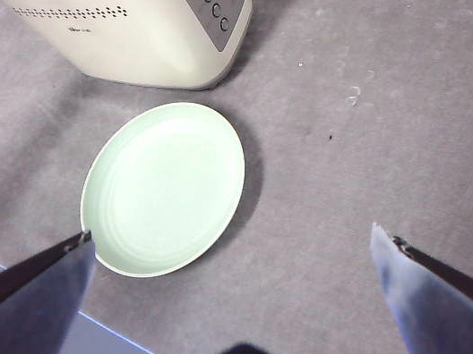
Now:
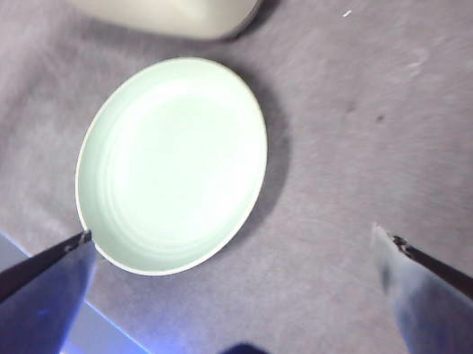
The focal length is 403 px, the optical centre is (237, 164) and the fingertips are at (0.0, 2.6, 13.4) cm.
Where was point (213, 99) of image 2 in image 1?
[199, 133]
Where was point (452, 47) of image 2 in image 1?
[378, 83]
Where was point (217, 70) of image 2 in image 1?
[202, 110]
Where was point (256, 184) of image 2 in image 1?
[237, 192]
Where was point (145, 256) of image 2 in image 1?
[142, 265]
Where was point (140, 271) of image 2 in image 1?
[136, 274]
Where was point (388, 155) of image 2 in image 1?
[338, 164]
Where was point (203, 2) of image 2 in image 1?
[191, 58]
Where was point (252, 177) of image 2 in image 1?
[233, 189]
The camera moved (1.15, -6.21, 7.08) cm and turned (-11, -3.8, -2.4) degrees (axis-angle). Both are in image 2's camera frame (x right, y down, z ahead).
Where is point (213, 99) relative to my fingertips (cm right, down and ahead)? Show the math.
Match in image 1: (199, 133)
Lens distortion: small
Without the rotation = (199, 133) rotated by (11, 3.8, 2.4) degrees = (228, 52)
Disparity in y = 52 - 99 = -47 px
Pixels from centre = 52 - 164 = -112 px
Depth = (focal length * move down - pixels from centre * move ahead) / disparity = (403 * (-6.21) - (-112) * 7.08) / (-47) = (-2502.63 - (-792.96)) / (-47) = -1709.67 / (-47) = 36.4 cm
Right of the camera = (x - centre x) * depth / focal length = (213 - 237) * 36.4 / 403 = -2.2 cm
Down from the camera = (y - centre y) * depth / focal length = (99 - 164) * 36.4 / 403 = -5.9 cm
From the fingertips = (right, down, depth) - fingertips = (-2.2, -5.9, 36.4) - (0.0, 2.6, 13.4) = (-2.2, -8.5, 23.0) cm
Between the fingers? no
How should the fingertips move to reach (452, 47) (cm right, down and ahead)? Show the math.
Match in image 1: (378, 83)
Lens distortion: small
Without the rotation = (378, 83) rotated by (11, 3.8, 2.4) degrees = (424, 2)
Disparity in y = 2 - 47 = -45 px
Pixels from centre = 2 - 164 = -162 px
Depth = (focal length * move down - pixels from centre * move ahead) / disparity = (403 * (-6.21) - (-162) * 7.08) / (-45) = (-2502.63 - (-1146.96)) / (-45) = -1355.67 / (-45) = 30.1 cm
Right of the camera ≈ 16.0 cm
Down from the camera ≈ -8.6 cm
From the fingertips = (right, down, depth) - fingertips = (16.0, -8.6, 30.1) - (0.0, 2.6, 13.4) = (16.0, -11.2, 16.7) cm
Between the fingers? no
